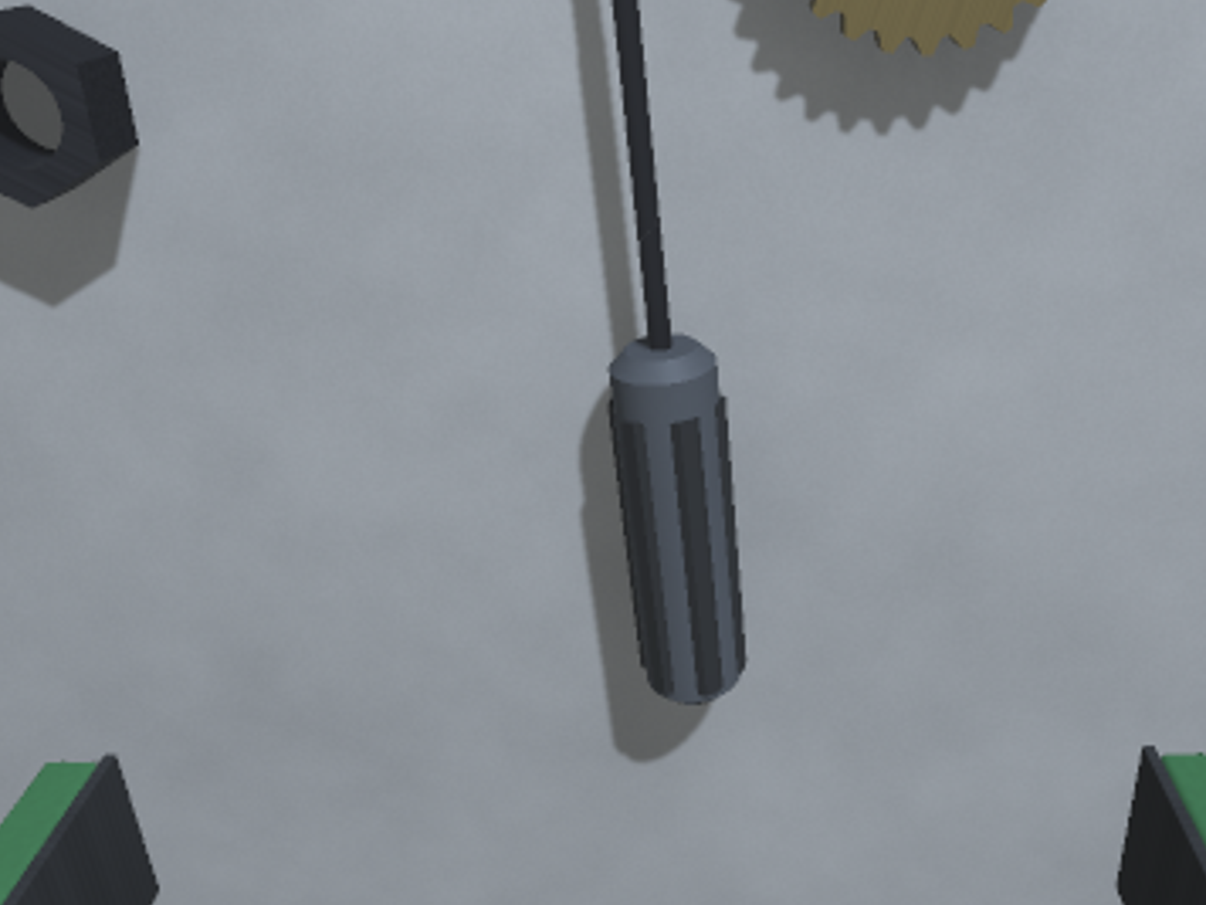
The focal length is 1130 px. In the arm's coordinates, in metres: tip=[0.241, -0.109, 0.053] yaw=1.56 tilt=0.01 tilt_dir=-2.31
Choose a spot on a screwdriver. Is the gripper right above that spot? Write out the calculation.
Screwdriver: pixel (669, 418)
Spot straight below the gripper: (665, 445)
Offset right in the image ≈ 0.001 m
Offset up in the image ≈ 0.005 m
Image right, in the arm's axes = (cos(yaw), sin(yaw)) = (cos(1.56), sin(1.56)) = (0.011, 1.000)
Image up, in the arm's axes = (-sin(yaw), cos(yaw)) = (-1.000, 0.011)
Move = offset right × image right + offset up × image up = 0.001 × (0.011, 1.000) + 0.005 × (-1.000, 0.011) = (-0.005, 0.001) m
Goal = tip + move = (0.241, -0.109) + (-0.005, 0.001) = (0.236, -0.108) m
Distance to move = √((-0.005)² + 0.001²) = 0.005 m
Lined up (within 0.02 m)? 0.005 < 0.02, so yes
